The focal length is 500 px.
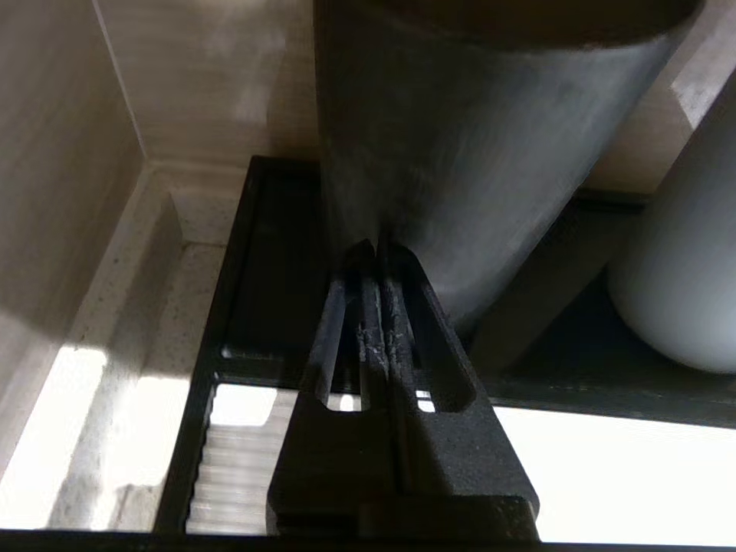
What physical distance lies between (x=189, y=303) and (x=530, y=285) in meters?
0.160

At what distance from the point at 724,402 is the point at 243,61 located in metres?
0.213

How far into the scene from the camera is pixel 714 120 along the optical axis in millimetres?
142

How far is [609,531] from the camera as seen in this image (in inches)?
5.58

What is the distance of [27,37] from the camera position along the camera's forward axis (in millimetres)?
142

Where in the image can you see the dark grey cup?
[457, 152]

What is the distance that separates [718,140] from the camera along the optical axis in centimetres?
14.0

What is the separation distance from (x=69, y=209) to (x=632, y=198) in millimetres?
230

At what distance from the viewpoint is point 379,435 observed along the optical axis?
0.079 meters

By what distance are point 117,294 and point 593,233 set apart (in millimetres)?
197

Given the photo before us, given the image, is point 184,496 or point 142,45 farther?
point 142,45

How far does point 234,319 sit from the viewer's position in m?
0.166

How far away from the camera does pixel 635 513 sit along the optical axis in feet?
0.477

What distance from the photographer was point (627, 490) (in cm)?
14.9

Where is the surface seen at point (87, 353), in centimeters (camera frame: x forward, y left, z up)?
(18.0, 10.6, -2.9)

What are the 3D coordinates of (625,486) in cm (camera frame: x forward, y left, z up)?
(15.0, -7.5, -6.2)

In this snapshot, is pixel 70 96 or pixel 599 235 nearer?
pixel 70 96
